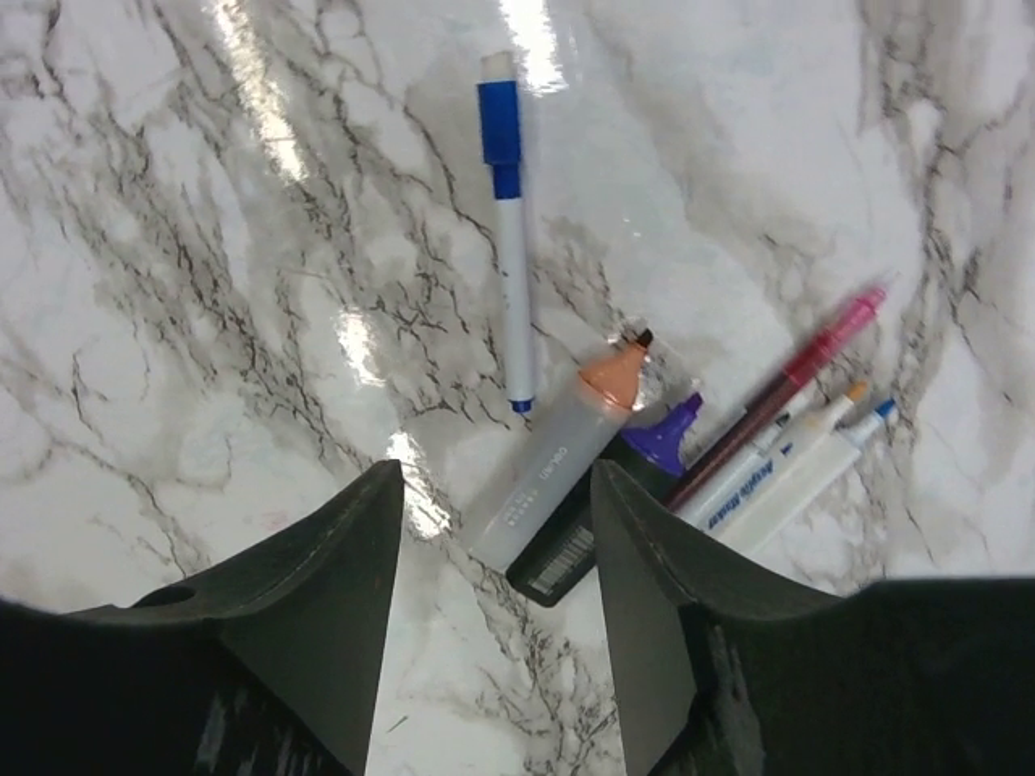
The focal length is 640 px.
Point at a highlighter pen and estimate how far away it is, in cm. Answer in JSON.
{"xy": [587, 416], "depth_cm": 21.3}
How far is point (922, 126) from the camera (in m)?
0.194
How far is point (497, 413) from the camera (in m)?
0.228
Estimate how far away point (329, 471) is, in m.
0.238
